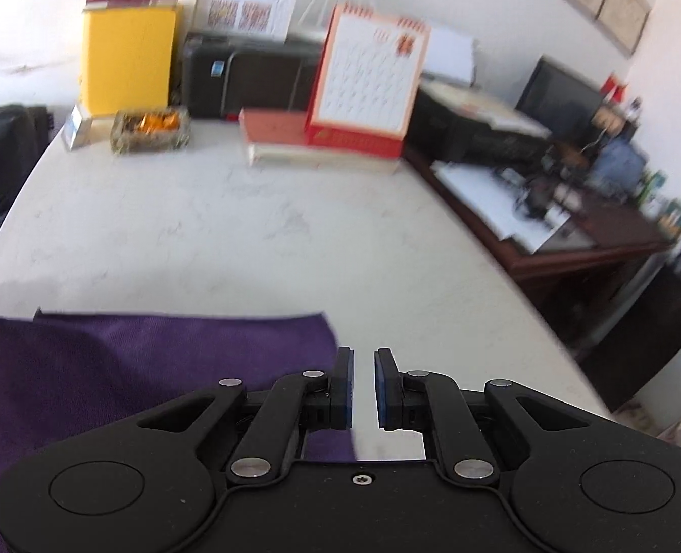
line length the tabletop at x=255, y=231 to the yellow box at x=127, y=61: 18.6 inches
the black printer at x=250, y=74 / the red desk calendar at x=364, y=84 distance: 8.8 inches
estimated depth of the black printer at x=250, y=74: 23.9 inches
